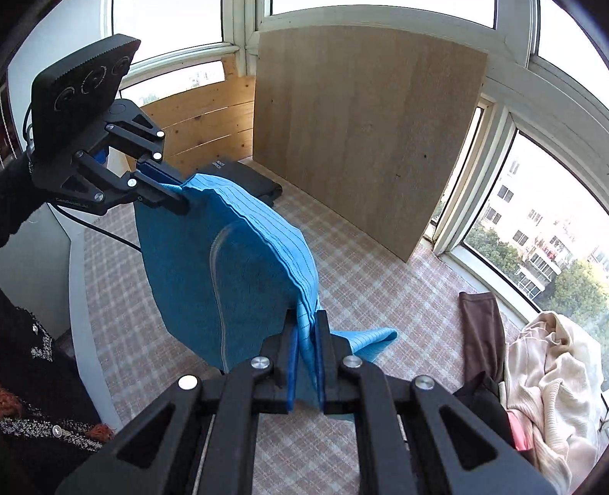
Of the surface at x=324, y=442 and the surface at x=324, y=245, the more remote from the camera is the surface at x=324, y=245.
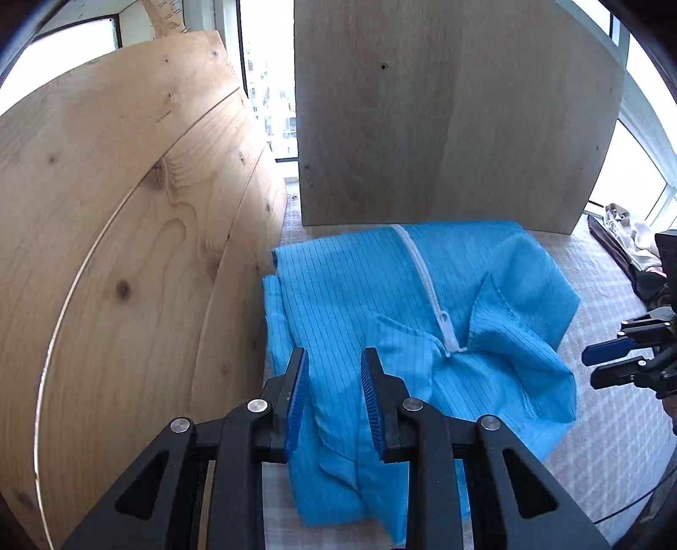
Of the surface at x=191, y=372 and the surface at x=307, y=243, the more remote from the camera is the surface at x=307, y=243.
